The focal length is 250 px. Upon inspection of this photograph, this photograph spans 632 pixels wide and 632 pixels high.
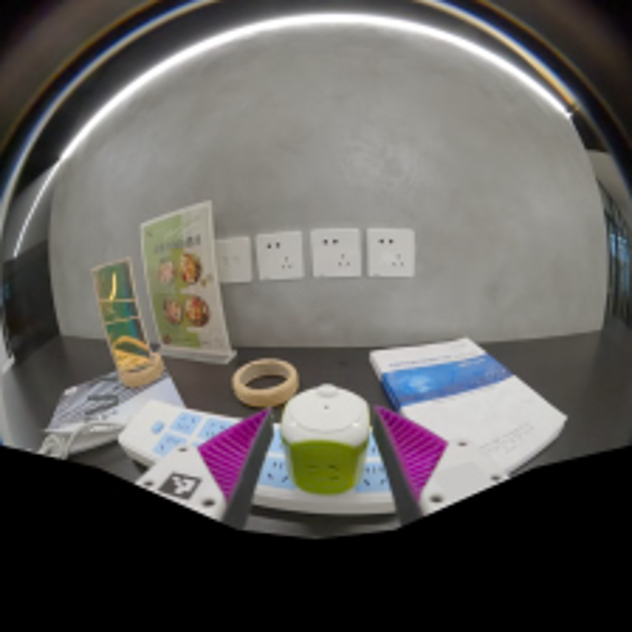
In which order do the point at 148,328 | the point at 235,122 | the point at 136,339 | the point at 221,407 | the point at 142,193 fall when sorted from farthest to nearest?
1. the point at 148,328
2. the point at 142,193
3. the point at 235,122
4. the point at 136,339
5. the point at 221,407

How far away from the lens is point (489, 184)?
1.158ft

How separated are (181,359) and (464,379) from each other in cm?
53.6

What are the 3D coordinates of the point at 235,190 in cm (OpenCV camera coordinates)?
(-15.7, -24.3, 41.8)

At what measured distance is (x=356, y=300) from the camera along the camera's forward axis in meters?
0.460

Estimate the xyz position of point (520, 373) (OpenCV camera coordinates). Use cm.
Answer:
(37.2, 10.6, 32.0)

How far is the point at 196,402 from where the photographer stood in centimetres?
33.5

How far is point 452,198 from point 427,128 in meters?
0.157

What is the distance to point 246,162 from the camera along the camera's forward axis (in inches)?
15.69

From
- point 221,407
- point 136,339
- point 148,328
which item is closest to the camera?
point 221,407

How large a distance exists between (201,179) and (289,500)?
551 mm

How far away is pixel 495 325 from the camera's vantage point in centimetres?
44.0

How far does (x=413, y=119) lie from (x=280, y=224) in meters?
0.347

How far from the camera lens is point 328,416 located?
149mm

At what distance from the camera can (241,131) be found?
377 mm

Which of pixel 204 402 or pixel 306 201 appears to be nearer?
pixel 204 402

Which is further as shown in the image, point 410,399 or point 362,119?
point 362,119

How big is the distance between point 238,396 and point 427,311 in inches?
14.66

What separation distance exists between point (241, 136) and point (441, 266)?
0.473 metres

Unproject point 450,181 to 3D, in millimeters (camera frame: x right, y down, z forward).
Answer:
(255, -254, 368)

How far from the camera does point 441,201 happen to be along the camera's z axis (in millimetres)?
383

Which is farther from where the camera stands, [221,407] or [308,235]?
[308,235]

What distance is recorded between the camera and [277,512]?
6.69 inches
